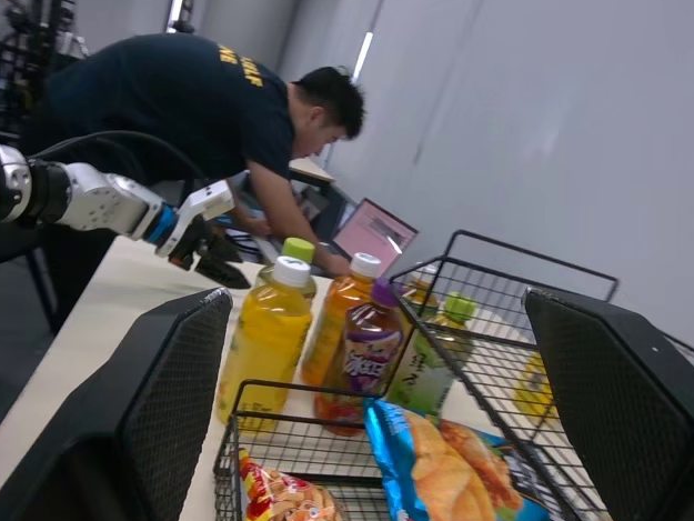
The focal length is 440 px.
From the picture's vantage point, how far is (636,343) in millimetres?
69

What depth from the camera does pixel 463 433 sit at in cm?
32.5

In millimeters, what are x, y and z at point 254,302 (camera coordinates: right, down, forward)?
(-76, 35, 360)

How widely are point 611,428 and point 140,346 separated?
3.06 inches

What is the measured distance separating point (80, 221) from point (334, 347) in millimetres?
284

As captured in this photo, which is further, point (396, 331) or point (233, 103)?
point (233, 103)

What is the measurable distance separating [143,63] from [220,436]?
2.698ft

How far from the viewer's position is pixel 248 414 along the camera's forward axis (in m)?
0.31

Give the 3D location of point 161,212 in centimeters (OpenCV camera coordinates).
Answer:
(-21.2, -5.4, 49.5)

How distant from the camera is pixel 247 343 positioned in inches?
14.24

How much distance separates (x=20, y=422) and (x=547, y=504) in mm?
388

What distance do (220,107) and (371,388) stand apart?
0.75 meters

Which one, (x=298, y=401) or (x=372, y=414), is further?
(x=298, y=401)

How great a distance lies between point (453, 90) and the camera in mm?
1424

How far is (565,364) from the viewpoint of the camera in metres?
0.09

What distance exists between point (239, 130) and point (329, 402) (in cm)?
72.4

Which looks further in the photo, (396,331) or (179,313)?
(396,331)

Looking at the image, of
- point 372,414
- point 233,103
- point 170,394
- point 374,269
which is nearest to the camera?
point 170,394

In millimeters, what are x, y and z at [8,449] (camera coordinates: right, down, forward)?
(-235, 131, 299)

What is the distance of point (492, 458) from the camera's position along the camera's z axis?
0.31 metres

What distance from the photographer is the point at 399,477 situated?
29.6 cm

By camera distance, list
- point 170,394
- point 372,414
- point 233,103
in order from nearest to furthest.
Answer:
point 170,394
point 372,414
point 233,103

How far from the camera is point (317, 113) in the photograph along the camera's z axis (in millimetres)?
1022
